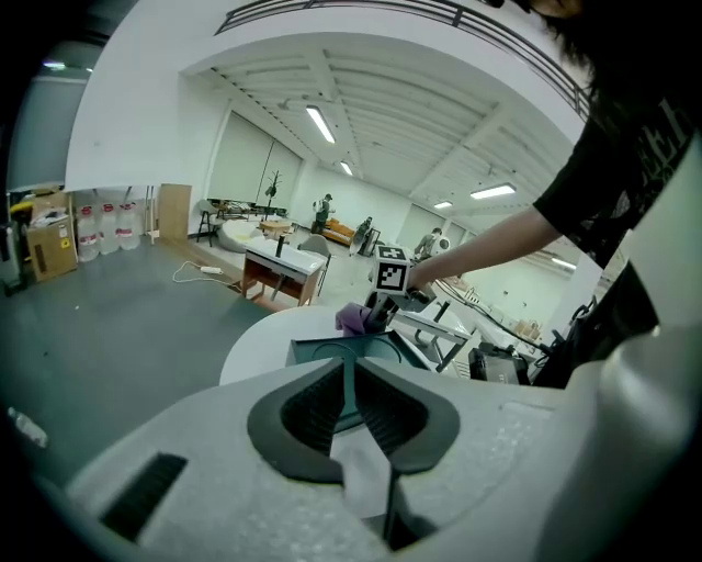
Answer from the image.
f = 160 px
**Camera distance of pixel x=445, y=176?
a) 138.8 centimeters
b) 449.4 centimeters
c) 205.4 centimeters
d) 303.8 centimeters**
d

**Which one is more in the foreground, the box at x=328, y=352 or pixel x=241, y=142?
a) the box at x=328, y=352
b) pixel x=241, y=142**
a

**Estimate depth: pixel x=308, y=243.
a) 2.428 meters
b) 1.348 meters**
a

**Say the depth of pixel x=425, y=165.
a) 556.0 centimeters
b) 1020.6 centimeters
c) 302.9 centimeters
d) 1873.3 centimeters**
c

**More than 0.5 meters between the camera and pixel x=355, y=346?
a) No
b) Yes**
a

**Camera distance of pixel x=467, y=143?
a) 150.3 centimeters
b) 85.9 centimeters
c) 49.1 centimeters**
a

